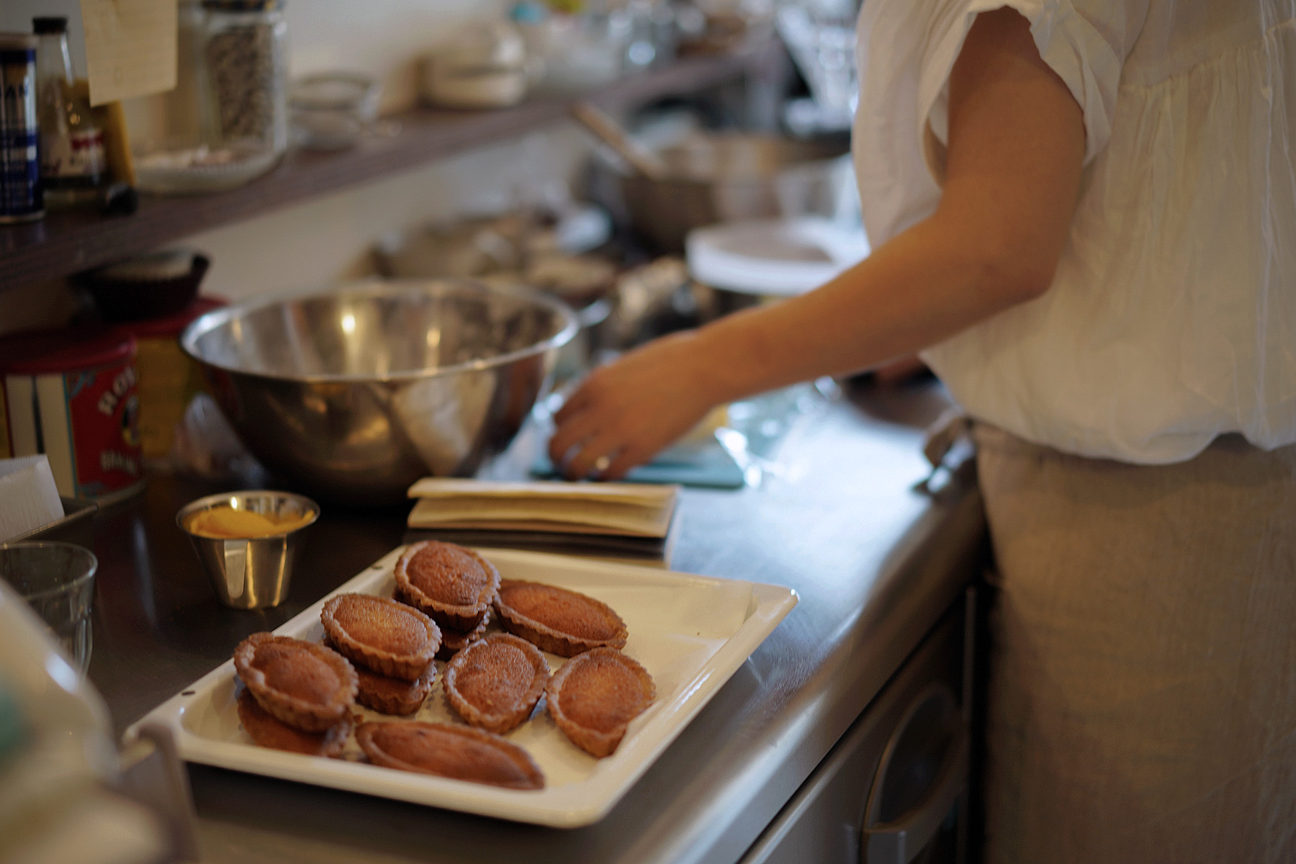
- viewer distance to the small metal cup at (252, 554): 795 millimetres
- the small metal cup at (252, 554) span across: 66 millimetres
- physical length of the golden brown tart at (450, 753): 82 millimetres
